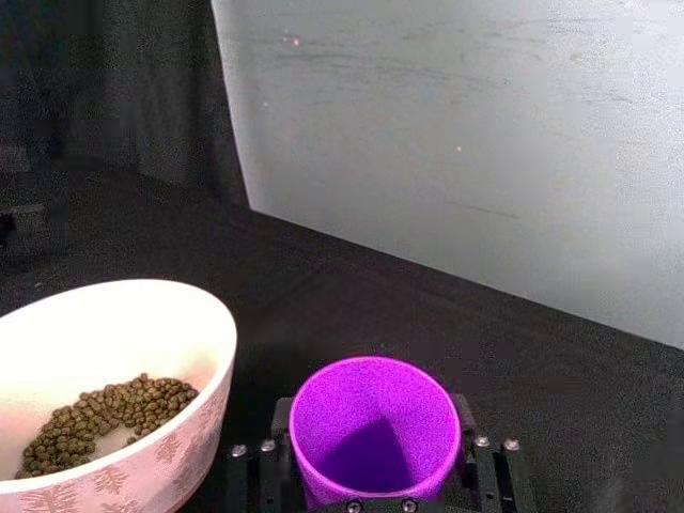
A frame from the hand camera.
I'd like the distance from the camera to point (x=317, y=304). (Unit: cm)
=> 36.2 cm
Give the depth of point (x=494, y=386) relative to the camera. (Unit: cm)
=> 28.3 cm
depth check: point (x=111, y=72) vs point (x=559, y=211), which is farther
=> point (x=111, y=72)
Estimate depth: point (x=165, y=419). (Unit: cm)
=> 23.9 cm
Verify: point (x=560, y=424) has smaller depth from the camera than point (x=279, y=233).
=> yep
